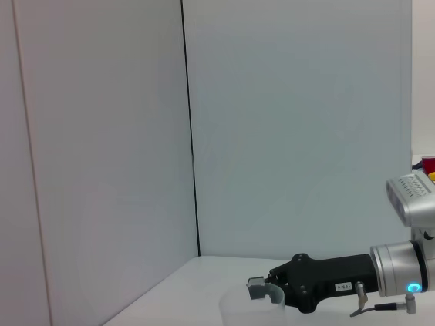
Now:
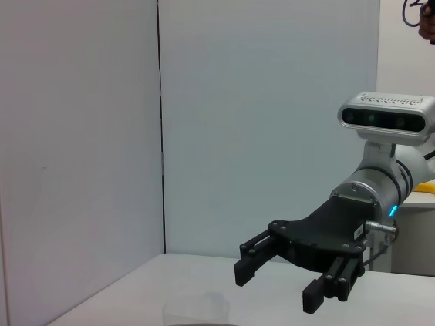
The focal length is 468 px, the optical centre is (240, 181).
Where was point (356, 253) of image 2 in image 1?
moved
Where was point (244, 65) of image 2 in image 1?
[273, 61]
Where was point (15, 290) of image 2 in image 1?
[58, 299]
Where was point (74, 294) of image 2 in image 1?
[115, 300]
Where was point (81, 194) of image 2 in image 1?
[117, 199]
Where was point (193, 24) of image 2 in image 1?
[220, 21]
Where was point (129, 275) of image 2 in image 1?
[167, 278]
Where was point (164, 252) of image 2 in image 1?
[199, 253]
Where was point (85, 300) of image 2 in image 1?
[125, 305]
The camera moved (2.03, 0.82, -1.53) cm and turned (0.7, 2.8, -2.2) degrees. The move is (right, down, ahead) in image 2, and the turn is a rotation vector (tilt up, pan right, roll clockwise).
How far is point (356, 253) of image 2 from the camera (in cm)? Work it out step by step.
In image 1: it moved, so can't triangulate
Estimated depth: about 36.3 cm
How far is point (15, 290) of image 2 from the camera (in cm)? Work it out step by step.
In image 1: (58, 299)
Lens distortion: small
Without the rotation = (58, 299) rotated by (-0.7, -2.8, 2.2) degrees = (26, 300)
Parallax in x = 26 - 15 = 11 px
Pixels from centre = 26 - 240 = -214 px
Depth = (focal length * move right - pixels from centre * move ahead) / parallax = (468 * 2.03 - (-214) * (-1.53)) / 11 = (950.04 - 327.42) / 11 = 622.62 / 11 = 56.6 cm
